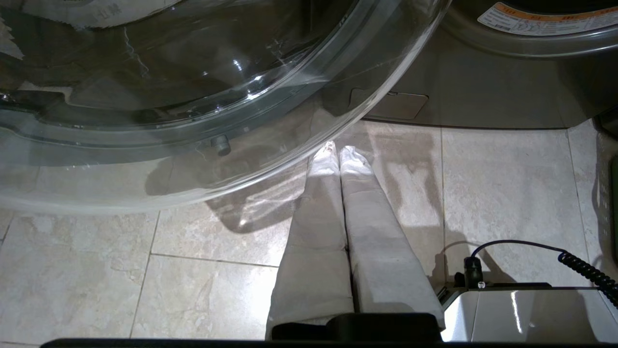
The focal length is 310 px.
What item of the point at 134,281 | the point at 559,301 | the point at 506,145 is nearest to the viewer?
the point at 559,301

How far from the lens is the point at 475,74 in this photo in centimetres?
60.2

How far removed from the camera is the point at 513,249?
0.733 m

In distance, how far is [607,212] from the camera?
2.484 ft

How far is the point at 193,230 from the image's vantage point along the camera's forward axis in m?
0.736

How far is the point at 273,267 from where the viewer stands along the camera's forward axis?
28.10 inches

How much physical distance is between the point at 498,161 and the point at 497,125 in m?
0.092

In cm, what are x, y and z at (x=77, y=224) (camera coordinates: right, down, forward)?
(-54.2, 10.7, 73.7)

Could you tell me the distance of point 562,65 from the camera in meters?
0.566

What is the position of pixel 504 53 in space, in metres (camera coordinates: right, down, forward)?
(0.348, -0.220, 0.544)

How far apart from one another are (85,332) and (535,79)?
41.98 inches

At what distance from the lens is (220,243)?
0.729 m

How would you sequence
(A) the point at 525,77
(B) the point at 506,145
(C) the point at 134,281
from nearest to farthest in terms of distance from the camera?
(A) the point at 525,77 < (C) the point at 134,281 < (B) the point at 506,145

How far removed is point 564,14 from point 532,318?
479 millimetres

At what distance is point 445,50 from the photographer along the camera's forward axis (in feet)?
1.812

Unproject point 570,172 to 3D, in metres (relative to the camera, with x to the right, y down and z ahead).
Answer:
(0.674, -0.016, 0.789)

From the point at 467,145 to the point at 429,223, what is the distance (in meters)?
0.240

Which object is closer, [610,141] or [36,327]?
[36,327]

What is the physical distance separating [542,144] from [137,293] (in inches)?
41.72

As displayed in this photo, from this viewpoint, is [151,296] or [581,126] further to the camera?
[581,126]

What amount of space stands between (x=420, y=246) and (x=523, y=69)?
41.8 cm

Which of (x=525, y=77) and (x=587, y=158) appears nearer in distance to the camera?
(x=525, y=77)

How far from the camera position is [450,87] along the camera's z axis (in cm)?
65.1
